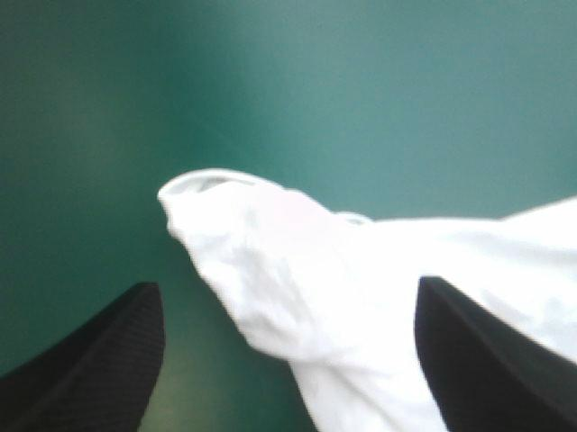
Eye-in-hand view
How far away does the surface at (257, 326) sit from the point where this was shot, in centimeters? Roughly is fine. ~27 centimeters
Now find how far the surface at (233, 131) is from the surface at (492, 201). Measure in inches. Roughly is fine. ~7 inches
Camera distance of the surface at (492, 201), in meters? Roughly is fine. ~0.28 meters
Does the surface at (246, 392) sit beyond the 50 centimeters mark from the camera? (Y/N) N
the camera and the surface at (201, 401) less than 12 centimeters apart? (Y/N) N
